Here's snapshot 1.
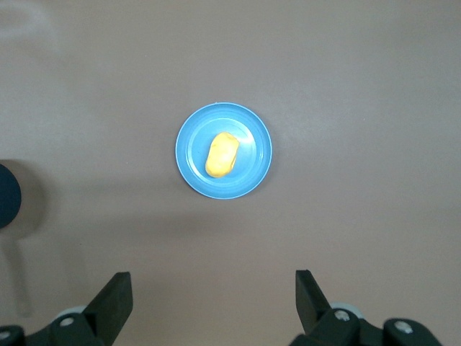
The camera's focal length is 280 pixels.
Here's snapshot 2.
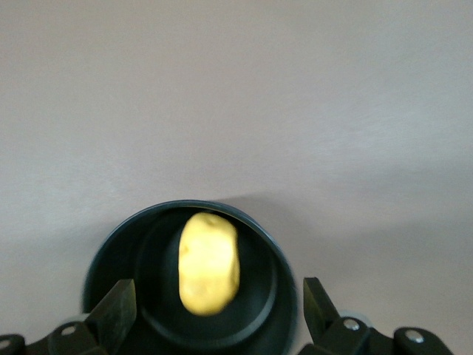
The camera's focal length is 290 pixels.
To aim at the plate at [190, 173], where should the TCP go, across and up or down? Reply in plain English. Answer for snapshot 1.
72mm to the left and 12mm up, then it's aligned.
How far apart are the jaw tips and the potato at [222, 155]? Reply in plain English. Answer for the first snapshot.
Around 390mm, I'd say.
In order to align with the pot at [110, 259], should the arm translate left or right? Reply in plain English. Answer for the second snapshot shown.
From what I can see, left.
